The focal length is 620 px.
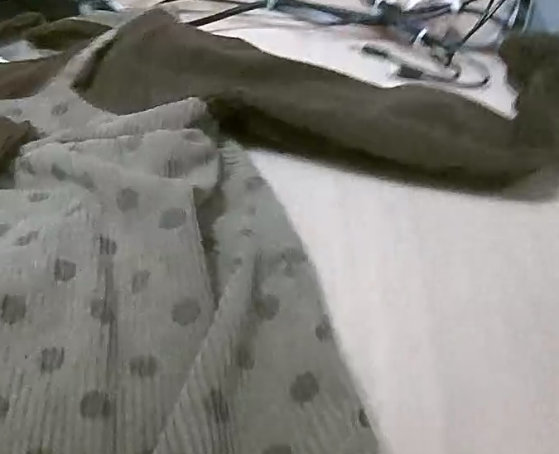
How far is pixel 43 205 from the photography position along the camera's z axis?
22.5 centimetres

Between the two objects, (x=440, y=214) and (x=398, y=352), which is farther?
(x=440, y=214)

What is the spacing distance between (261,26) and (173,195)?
0.336 metres

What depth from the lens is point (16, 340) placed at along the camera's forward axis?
167mm

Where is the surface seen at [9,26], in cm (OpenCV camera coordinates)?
(-19.9, -15.5, 41.2)

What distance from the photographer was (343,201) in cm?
28.5

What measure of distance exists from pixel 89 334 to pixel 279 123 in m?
0.183

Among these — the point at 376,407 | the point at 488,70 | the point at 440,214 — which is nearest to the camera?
the point at 376,407

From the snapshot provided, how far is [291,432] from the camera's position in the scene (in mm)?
146

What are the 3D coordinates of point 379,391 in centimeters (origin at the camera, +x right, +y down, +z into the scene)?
(3.2, 5.2, 18.9)

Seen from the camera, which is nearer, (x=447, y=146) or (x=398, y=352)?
(x=398, y=352)

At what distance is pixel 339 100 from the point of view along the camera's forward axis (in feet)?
1.085

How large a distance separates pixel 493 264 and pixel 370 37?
1.050ft

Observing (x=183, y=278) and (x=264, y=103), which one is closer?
(x=183, y=278)

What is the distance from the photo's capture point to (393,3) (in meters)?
0.499

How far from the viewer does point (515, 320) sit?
22.5 cm

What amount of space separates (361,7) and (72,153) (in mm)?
367

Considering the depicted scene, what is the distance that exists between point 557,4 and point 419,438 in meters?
0.349

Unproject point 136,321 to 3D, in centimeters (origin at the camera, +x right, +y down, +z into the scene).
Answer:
(-4.3, 2.7, 18.0)

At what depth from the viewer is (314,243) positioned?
0.254 m

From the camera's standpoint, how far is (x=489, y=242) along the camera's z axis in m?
0.270

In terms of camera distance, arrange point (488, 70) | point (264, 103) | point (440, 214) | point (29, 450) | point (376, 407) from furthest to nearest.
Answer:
1. point (488, 70)
2. point (264, 103)
3. point (440, 214)
4. point (376, 407)
5. point (29, 450)

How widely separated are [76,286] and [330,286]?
3.71 inches
